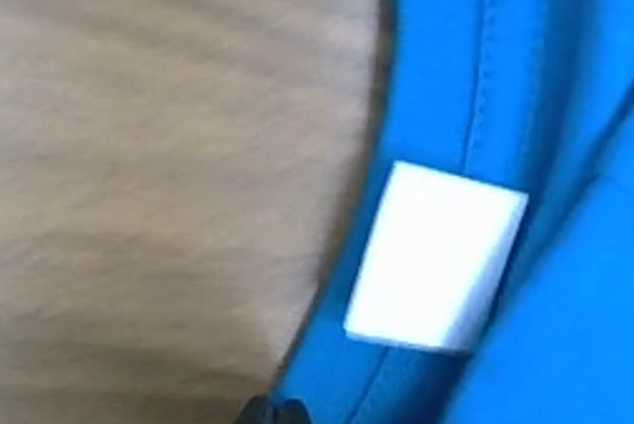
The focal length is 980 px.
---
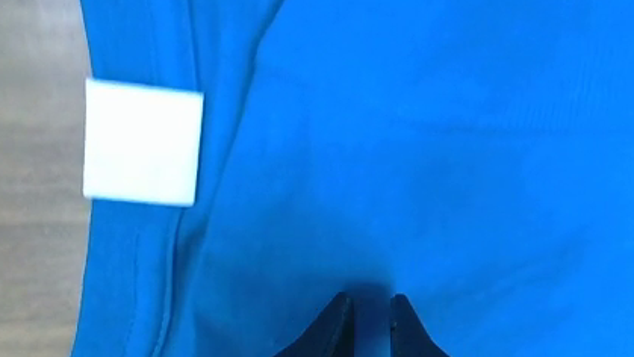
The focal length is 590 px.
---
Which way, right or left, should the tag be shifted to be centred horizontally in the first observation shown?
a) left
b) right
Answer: a) left
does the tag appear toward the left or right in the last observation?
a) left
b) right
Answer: a) left
